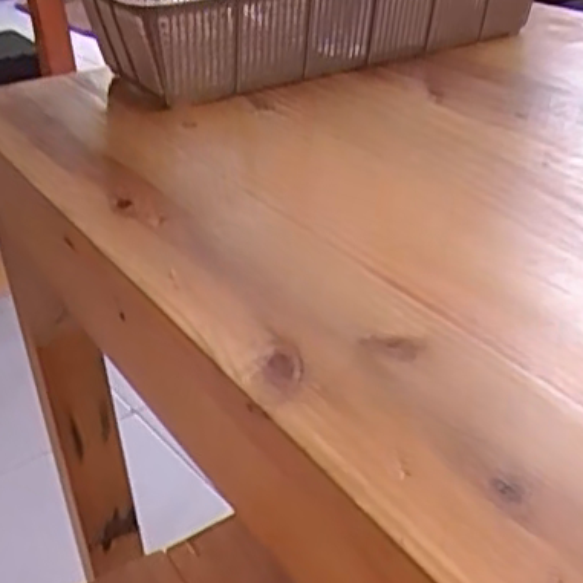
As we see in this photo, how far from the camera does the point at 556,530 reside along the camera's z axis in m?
0.220

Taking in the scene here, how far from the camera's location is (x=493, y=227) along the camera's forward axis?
0.379m

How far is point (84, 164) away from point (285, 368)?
0.760ft

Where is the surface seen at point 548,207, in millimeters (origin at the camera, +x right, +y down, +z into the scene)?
(118, -39, 389)

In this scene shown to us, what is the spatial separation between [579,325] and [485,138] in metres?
0.194

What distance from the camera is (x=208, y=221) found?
1.322 ft

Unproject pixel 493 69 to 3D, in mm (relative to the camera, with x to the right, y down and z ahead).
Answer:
(135, -148, 568)

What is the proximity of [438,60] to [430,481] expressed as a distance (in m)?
0.442

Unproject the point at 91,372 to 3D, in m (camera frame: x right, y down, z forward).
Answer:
(-0.165, 0.067, 0.705)

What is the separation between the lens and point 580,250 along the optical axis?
0.352 metres

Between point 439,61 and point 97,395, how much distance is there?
0.378 m

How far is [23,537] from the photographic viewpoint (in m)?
1.688

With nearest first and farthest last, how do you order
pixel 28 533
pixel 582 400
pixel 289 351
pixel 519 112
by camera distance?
pixel 582 400
pixel 289 351
pixel 519 112
pixel 28 533

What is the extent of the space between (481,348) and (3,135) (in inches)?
13.73

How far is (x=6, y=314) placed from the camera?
1.674 meters

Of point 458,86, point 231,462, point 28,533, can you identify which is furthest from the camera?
point 28,533

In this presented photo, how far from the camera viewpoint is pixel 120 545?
75.0 centimetres

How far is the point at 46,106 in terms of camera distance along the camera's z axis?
0.584 metres

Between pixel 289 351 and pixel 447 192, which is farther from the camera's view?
pixel 447 192

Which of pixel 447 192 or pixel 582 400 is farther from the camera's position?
pixel 447 192

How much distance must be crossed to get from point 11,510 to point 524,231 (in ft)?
5.099

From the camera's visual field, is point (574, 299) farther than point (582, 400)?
Yes

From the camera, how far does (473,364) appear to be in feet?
0.942
